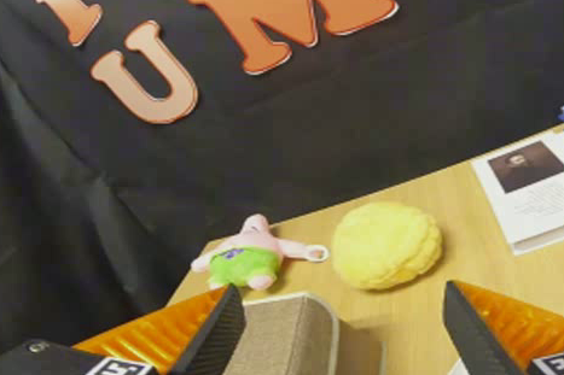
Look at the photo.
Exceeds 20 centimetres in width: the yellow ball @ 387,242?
no
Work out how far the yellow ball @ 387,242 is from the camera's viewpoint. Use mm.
486 millimetres
